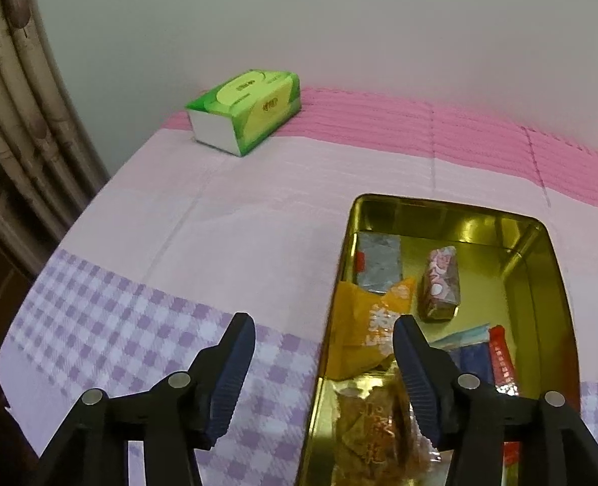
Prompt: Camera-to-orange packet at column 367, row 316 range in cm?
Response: Approximately 18.5 cm.

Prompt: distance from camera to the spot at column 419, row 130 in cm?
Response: Approximately 37.9 cm.

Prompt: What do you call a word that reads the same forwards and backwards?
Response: A palindrome

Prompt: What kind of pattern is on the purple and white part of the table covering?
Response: A checked pattern

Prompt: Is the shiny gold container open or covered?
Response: It is open, with its contents showing.

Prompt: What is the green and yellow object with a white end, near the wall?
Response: A cardboard box

